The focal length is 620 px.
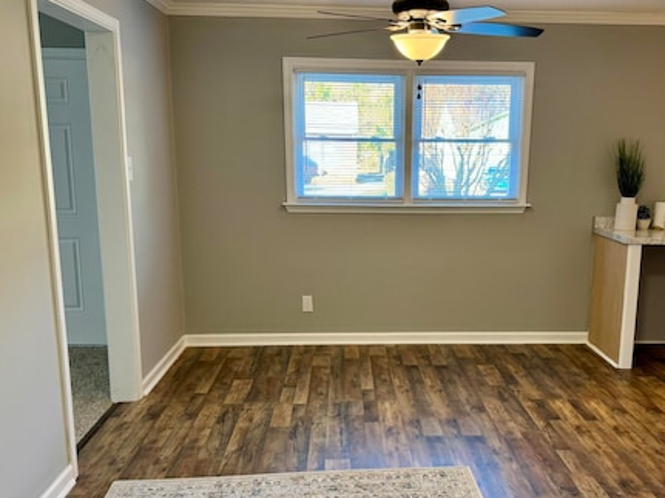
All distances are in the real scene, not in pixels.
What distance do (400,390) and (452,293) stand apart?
1.21 metres

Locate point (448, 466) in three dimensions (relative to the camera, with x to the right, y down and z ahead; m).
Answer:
(0.55, 1.03, 2.81)

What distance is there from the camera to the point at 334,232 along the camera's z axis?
4711 mm

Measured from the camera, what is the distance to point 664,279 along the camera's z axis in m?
4.61

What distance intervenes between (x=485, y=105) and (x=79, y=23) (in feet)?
8.94

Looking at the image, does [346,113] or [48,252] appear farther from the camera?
[346,113]

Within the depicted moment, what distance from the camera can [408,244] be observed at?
4716mm

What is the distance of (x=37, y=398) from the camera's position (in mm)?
2573

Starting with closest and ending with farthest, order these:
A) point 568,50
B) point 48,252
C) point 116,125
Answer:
point 48,252
point 116,125
point 568,50

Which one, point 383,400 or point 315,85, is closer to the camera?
point 383,400

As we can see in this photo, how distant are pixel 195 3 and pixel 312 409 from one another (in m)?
2.88

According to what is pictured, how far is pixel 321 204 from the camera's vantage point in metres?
4.66

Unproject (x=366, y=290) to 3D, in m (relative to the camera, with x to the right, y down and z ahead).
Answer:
(0.27, 0.33, 4.77)

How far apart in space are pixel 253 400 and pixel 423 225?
1.87 metres

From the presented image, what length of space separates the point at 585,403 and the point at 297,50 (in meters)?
3.10

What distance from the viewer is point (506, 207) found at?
4604 millimetres

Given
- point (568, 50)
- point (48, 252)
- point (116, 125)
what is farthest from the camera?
point (568, 50)

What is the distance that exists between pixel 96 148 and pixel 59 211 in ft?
4.76

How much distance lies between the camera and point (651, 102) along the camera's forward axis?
4.51 metres

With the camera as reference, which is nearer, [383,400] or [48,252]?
[48,252]

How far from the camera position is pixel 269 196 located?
4700mm

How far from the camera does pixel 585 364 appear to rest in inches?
167

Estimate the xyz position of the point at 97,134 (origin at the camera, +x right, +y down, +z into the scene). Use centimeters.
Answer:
(-127, -62, 356)
